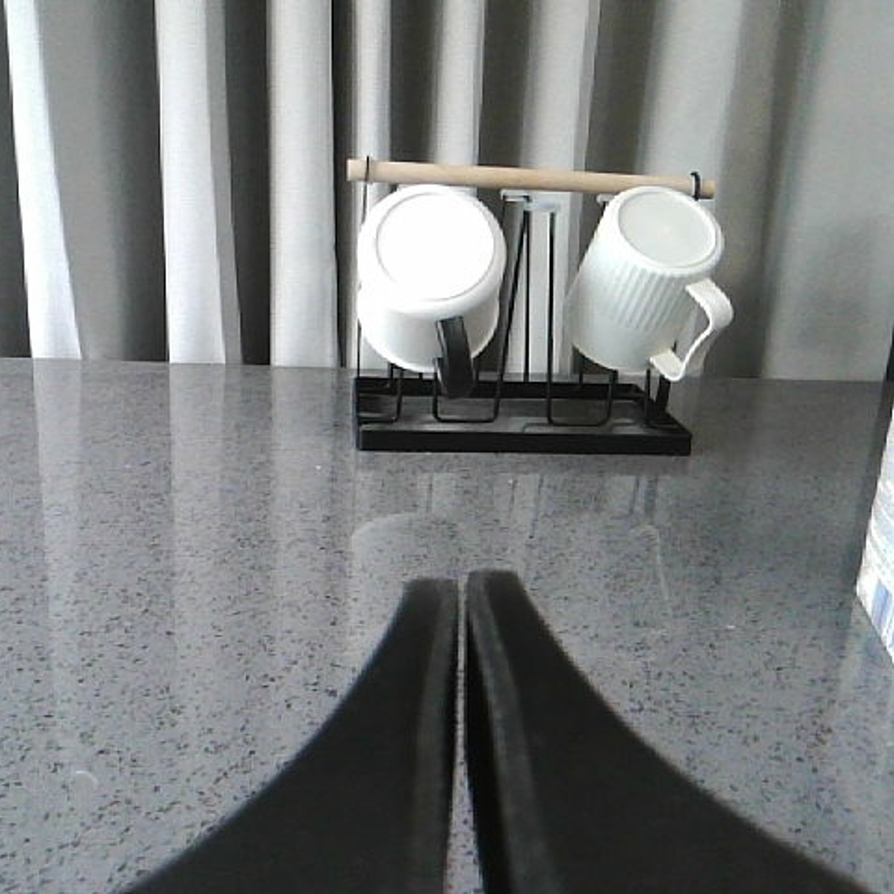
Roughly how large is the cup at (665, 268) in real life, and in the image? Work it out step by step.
True size ≈ 11.7 cm
Opposite edges: (620, 371), (695, 203)
Size in pixels = √((695 − 620)² + (371 − 203)²) = 184 px
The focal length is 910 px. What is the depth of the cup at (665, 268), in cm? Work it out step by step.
Distance from the camera = focal length × true size ÷ size in pixels = 910 × 11.7 ÷ 184 = 57.9 cm
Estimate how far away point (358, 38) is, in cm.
69.8
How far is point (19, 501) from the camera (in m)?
0.48
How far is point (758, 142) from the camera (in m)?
0.79
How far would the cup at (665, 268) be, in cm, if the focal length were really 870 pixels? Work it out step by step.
Distance from the camera = focal length × true size ÷ size in pixels = 870 × 11.7 ÷ 184 = 55.3 cm
